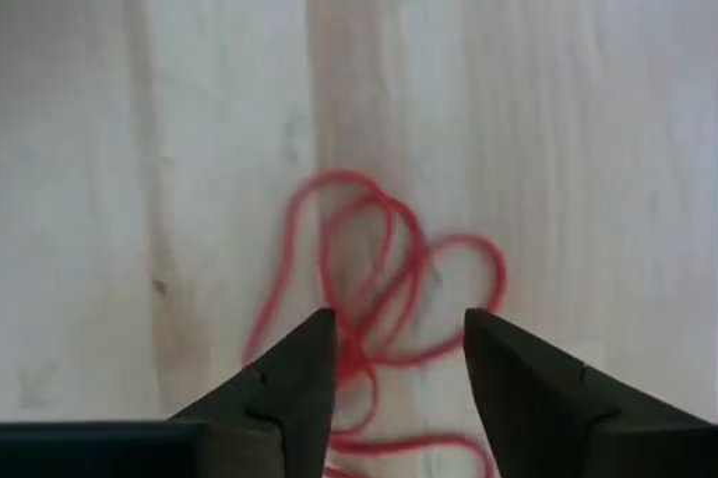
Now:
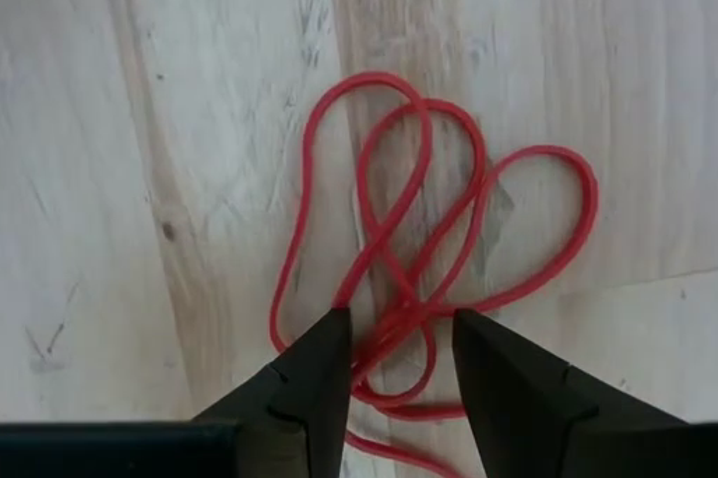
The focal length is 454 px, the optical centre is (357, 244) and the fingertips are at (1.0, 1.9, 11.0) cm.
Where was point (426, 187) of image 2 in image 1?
[376, 262]
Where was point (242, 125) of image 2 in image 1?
[233, 203]
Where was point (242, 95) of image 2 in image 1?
[235, 180]
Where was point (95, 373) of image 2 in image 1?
[76, 410]
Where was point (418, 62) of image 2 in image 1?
[375, 166]
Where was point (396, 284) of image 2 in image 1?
[346, 338]
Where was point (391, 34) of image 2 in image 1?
[357, 144]
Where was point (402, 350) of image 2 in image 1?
[350, 394]
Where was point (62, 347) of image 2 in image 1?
[48, 387]
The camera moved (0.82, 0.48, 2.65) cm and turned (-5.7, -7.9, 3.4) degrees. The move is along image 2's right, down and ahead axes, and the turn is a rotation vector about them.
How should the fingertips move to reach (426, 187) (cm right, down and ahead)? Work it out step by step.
Match in image 1: (376, 262)
Lens distortion: small
Without the rotation = (376, 262) rotated by (5.7, 7.9, -3.4) degrees = (439, 214)
Parallax in y = 214 - 187 = 27 px
Pixels from centre = 214 - 244 = -30 px
Depth = (focal length * move down - pixels from centre * move ahead) / parallax = (454 * 0.48 - (-30) * 2.65) / 27 = (217.92 - (-79.5)) / 27 = 297.42 / 27 = 11.0 cm
Right of the camera = (x - centre x) * depth / focal length = (426 - 357) * 11.0 / 454 = 1.7 cm
Down from the camera = (y - centre y) * depth / focal length = (187 - 244) * 11.0 / 454 = -1.4 cm
From the fingertips = (right, down, depth) - fingertips = (1.7, -1.4, 11.0) - (1.0, 1.9, 11.0) = (0.7, -3.3, 0.0) cm
Is that point where the fingertips would close? no
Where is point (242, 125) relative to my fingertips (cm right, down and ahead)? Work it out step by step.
Match in image 1: (233, 203)
Lens distortion: small
Without the rotation = (233, 203) rotated by (5.7, 7.9, -3.4) degrees = (294, 164)
Parallax in x = 294 - 242 = 52 px
Pixels from centre = 294 - 357 = -63 px
Depth = (focal length * move right - pixels from centre * move ahead) / parallax = (454 * 0.82 - (-63) * 2.65) / 52 = (372.28 - (-166.95)) / 52 = 539.23 / 52 = 10.4 cm
Right of the camera = (x - centre x) * depth / focal length = (242 - 357) * 10.4 / 454 = -2.6 cm
Down from the camera = (y - centre y) * depth / focal length = (125 - 244) * 10.4 / 454 = -2.7 cm
From the fingertips = (right, down, depth) - fingertips = (-2.6, -2.7, 10.4) - (1.0, 1.9, 11.0) = (-3.6, -4.6, -0.6) cm
Is that point where the fingertips would close? no
